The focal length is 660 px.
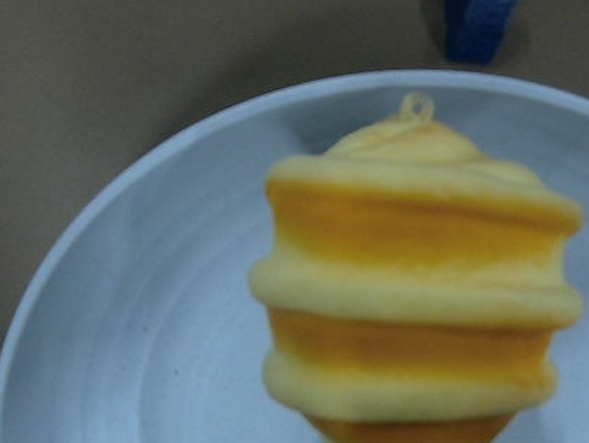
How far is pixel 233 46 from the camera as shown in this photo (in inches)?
6.34

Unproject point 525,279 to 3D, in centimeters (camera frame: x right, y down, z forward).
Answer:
(3.9, 1.0, 10.9)

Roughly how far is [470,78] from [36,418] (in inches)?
5.13

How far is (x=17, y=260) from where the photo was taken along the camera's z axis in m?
0.18

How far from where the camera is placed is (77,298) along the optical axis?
0.518 feet

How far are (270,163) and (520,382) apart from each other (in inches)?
2.83

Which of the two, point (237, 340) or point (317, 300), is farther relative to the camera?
point (237, 340)

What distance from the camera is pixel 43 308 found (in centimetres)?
15.3

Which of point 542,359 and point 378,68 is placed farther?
point 378,68

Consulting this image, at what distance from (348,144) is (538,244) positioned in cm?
3.8

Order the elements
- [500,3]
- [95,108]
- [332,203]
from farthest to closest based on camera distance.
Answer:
[95,108] → [500,3] → [332,203]

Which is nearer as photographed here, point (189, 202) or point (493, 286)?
point (493, 286)

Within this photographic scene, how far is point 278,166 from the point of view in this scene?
114mm

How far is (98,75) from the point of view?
168 millimetres

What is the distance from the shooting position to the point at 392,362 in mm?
105

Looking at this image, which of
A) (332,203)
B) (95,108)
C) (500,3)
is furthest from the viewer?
(95,108)

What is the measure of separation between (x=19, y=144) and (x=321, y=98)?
8.6 cm

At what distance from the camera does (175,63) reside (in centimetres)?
16.4

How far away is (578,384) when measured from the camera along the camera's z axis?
0.17 metres

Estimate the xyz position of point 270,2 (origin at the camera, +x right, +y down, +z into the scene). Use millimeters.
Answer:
(-6, -52, 157)

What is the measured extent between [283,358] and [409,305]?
26 mm

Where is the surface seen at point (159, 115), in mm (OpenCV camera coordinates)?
(-33, -26, 168)

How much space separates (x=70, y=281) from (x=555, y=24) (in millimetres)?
126
